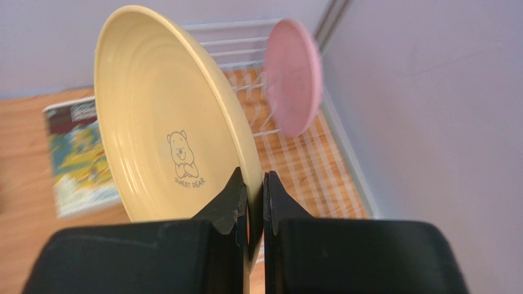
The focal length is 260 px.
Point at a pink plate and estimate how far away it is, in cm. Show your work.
Location: (294, 73)
Endpoints: (290, 19), (295, 136)
Span in the image = sqrt((295 - 290)^2 + (136 - 19)^2) = 117 px
Actual span: about 18.7 cm
Distance = focal length * actual span / span in the image = 260 * 18.7 / 117 = 41.6 cm
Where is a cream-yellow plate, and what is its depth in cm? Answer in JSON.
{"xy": [166, 122], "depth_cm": 20.4}
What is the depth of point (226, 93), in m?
0.12
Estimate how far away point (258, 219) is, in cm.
11.5
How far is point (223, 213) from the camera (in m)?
0.09
